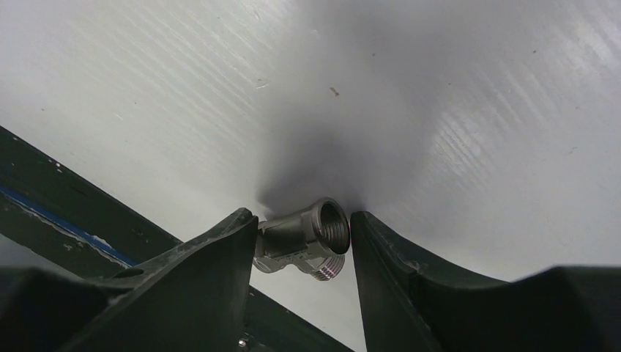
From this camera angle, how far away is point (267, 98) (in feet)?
0.40

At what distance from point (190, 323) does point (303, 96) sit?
8.2cm

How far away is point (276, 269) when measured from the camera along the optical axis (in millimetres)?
152

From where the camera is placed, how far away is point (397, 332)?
0.07 meters

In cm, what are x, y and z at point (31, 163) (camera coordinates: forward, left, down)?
(18.4, 16.3, -0.6)

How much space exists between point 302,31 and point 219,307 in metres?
0.09

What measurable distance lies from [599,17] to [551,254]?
9.8cm

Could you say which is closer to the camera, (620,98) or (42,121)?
(620,98)

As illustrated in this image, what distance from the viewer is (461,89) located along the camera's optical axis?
4.02 inches

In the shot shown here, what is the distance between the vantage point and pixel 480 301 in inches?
1.77

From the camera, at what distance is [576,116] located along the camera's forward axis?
3.91 inches

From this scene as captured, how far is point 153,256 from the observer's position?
0.22 metres

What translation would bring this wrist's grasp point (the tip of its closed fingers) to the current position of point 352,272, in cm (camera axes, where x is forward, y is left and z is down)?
(3.1, -2.8, 3.8)

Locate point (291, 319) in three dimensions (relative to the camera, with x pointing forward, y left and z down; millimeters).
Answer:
(235, 13, 108)

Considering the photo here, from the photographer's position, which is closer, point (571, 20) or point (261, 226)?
point (571, 20)

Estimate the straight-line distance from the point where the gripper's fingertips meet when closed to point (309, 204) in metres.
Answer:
0.005

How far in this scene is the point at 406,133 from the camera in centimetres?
11.7

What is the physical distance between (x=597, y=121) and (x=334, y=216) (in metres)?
0.10

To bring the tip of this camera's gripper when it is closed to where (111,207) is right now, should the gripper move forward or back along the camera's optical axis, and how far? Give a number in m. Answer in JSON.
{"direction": "forward", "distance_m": 0.044}

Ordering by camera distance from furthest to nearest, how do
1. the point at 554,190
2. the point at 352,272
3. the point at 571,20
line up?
the point at 352,272 > the point at 554,190 > the point at 571,20

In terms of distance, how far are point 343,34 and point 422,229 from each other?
0.09 metres

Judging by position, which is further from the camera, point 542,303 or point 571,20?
point 571,20

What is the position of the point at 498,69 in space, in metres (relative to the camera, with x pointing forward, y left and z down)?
(0.096, -0.058, -0.032)

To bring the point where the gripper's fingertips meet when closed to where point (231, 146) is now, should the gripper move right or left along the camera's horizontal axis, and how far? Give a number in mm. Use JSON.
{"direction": "left", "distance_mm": 32}

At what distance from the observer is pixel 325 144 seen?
12.8 cm

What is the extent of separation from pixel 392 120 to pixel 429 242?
68mm

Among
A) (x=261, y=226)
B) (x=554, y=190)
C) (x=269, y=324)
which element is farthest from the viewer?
(x=269, y=324)
